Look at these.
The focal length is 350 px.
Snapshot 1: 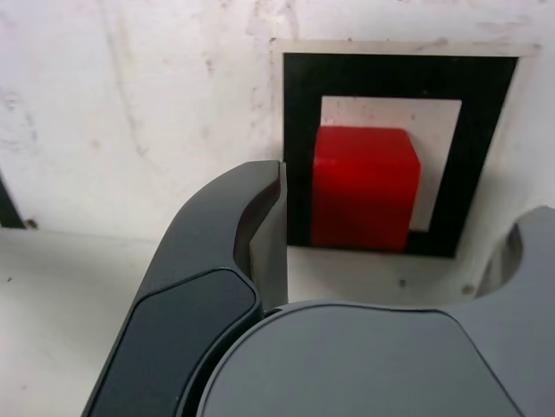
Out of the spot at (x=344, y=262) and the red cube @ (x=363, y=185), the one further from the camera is the spot at (x=344, y=262).
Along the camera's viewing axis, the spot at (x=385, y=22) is 142 mm out.
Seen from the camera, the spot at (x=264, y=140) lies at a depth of 175 mm.
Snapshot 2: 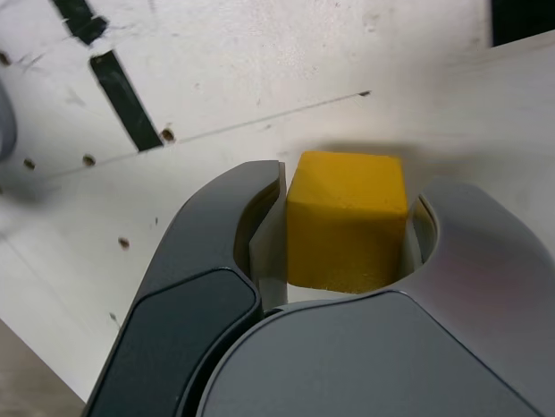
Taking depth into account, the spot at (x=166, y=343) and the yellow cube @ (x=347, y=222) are 62 mm apart.
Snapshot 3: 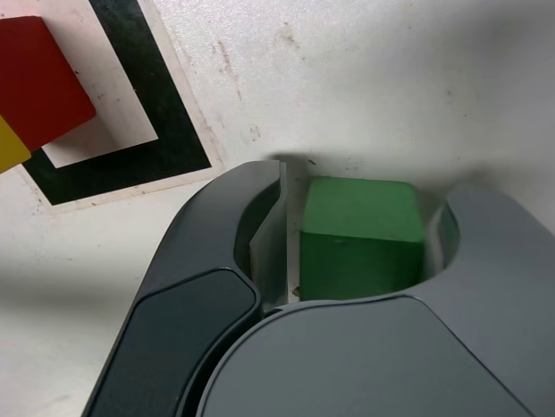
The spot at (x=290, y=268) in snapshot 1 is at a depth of 216 mm.
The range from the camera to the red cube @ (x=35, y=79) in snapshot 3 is 127 mm.
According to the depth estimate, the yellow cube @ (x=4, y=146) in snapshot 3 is 114 mm from the camera.
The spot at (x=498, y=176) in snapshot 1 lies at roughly 170 mm from the camera.
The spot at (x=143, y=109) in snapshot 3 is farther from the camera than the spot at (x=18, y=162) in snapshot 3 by 27 mm.
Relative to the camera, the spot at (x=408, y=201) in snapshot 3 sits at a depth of 127 mm.
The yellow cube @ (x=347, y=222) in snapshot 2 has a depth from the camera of 105 mm.
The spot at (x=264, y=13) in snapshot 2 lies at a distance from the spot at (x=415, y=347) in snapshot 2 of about 137 mm.
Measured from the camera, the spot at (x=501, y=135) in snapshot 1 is 159 mm away.
